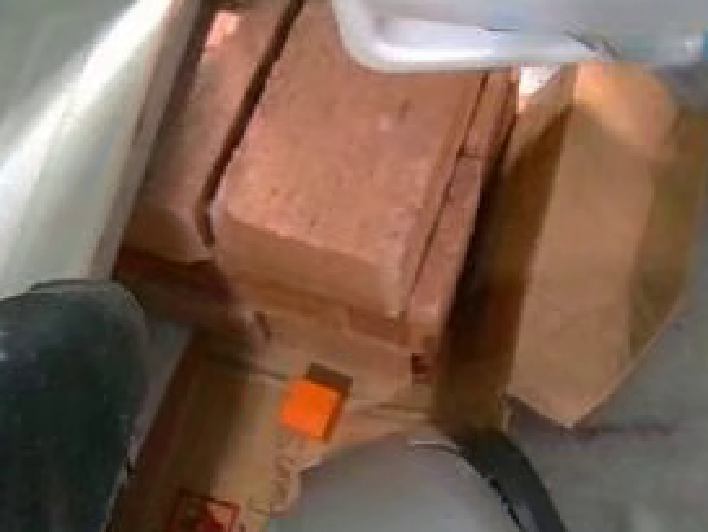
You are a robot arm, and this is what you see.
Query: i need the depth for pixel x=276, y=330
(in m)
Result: 0.622 m
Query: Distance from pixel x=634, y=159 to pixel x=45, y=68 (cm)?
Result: 35.2 cm
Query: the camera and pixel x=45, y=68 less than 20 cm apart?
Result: No
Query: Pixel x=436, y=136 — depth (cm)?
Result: 48.9 cm
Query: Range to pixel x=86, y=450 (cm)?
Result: 8.6 cm
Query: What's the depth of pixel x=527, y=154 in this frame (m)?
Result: 0.642 m
